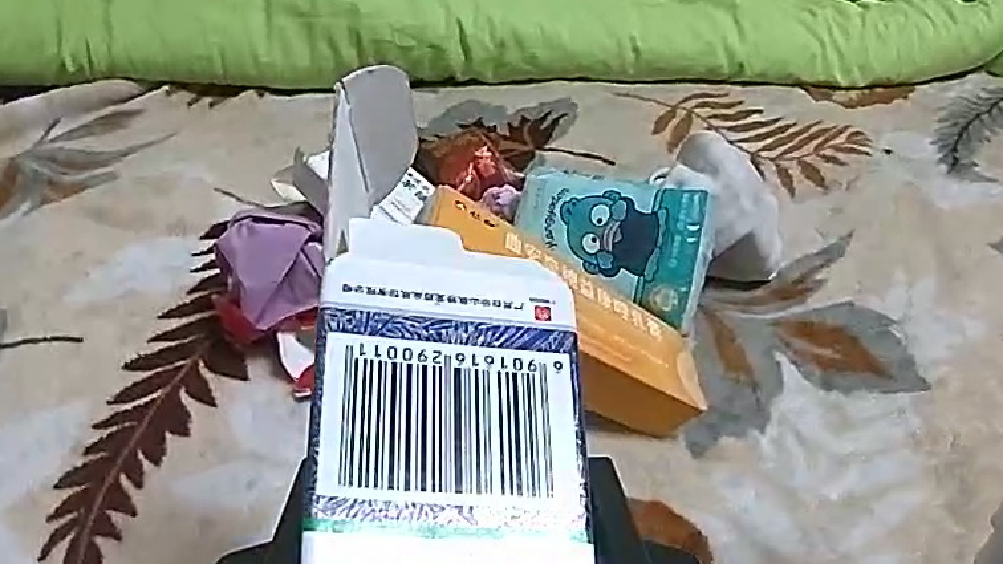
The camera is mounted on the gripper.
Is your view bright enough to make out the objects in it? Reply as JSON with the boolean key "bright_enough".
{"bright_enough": true}
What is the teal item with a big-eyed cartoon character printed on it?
A packet with a cartoon print
how long is the thing, the barcode at <449, 427>
about 2.6 cm
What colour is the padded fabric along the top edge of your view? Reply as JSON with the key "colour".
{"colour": "green"}
